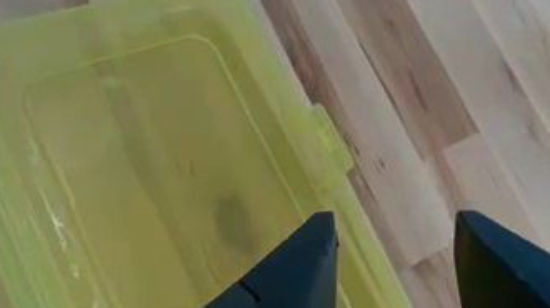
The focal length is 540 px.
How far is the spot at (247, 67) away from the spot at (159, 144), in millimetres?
The direct distance between the spot at (247, 67) and the spot at (159, 144) works out to 64 mm.
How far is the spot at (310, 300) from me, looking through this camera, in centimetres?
The camera sees the spot at (310, 300) at a depth of 7.2 cm.
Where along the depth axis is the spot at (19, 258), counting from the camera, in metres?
The spot at (19, 258) has a depth from the camera of 0.260 m.
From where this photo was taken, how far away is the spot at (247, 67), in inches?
Along the camera's viewing axis, the spot at (247, 67) is 12.2 in out.
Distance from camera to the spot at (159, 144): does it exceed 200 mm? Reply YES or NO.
YES
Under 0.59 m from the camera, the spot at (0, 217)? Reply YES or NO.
YES
